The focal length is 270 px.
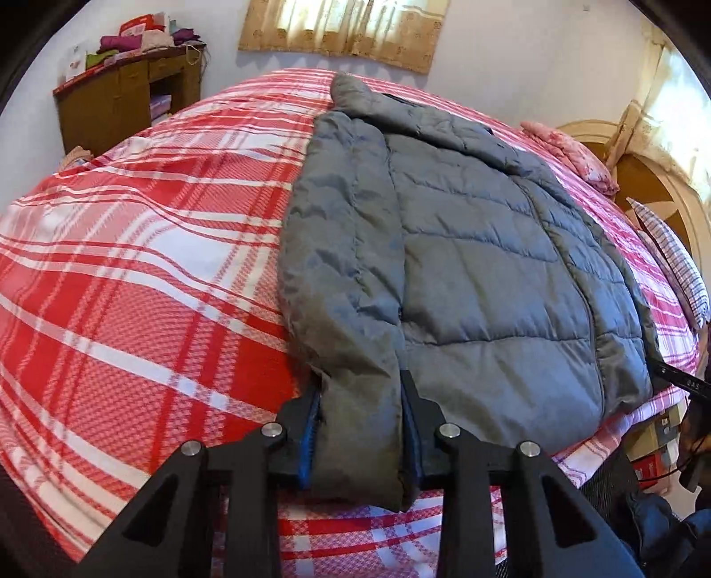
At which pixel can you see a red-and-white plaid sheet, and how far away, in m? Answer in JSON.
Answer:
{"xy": [133, 276], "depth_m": 0.095}

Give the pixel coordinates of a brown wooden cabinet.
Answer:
[111, 102]

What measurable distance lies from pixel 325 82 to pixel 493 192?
0.651 meters

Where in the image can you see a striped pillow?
[676, 262]

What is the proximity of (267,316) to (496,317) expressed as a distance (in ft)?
0.406

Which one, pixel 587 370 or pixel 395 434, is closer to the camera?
pixel 395 434

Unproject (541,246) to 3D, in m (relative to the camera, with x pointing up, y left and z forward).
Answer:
(0.051, -0.164, 0.200)

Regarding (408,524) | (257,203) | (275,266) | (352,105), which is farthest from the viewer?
(352,105)

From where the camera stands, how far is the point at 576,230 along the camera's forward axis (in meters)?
0.255

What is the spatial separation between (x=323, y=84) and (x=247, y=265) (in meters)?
0.685

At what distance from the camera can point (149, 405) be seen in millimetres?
70

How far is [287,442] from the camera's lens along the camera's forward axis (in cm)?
7.1

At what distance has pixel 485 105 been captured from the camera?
1.709 meters

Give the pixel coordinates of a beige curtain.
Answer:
(341, 31)

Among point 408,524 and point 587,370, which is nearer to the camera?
point 408,524

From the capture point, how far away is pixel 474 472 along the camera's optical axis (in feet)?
0.181

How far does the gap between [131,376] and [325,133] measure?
22.3cm

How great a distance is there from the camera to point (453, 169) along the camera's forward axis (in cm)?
23.4

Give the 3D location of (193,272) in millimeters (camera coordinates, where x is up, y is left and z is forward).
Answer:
(16, 81, 116)

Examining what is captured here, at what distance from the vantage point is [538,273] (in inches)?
6.96

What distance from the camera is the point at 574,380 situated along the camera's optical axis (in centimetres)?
13.3
